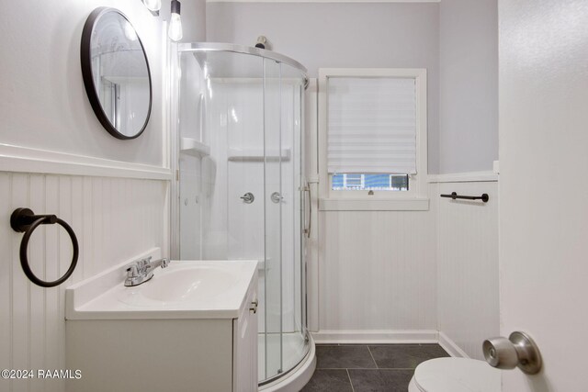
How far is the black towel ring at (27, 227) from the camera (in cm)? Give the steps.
Endpoints: (45, 214), (45, 288)
Physical size ≈ 16.4 cm
Size in pixels = 288 - 214 = 74 px
Focal length ≈ 280 px
Depth = focal length · physical size / size in pixels = 280 · 16.4 / 74 = 62.1 cm
